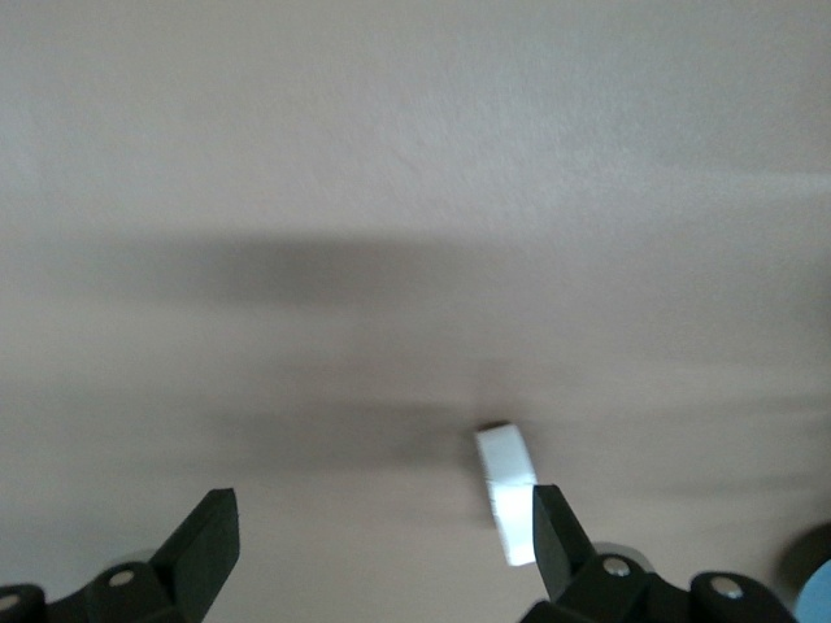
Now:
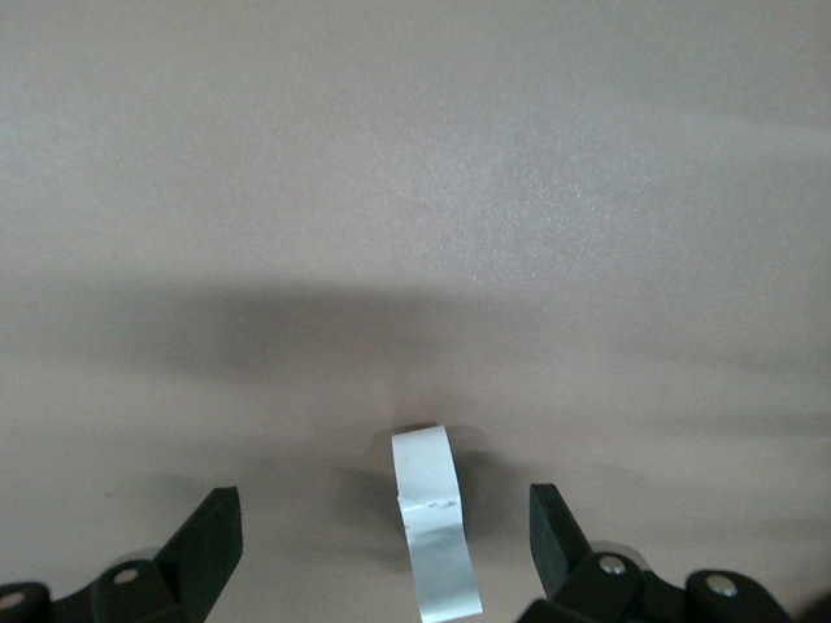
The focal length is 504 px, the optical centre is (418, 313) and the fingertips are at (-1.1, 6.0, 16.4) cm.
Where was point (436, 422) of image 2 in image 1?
[509, 420]
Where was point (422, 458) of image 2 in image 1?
[503, 452]
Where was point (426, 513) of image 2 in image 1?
[507, 490]
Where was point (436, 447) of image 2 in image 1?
[513, 440]
